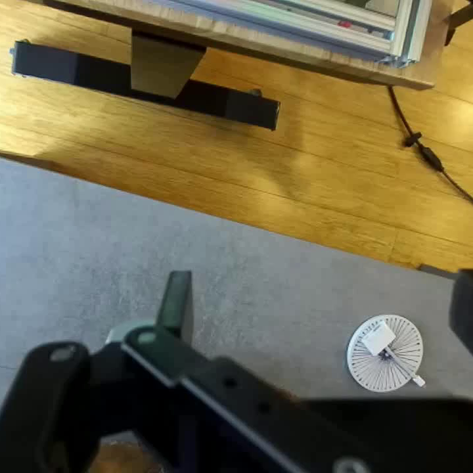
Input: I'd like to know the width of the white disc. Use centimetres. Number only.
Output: 10.5
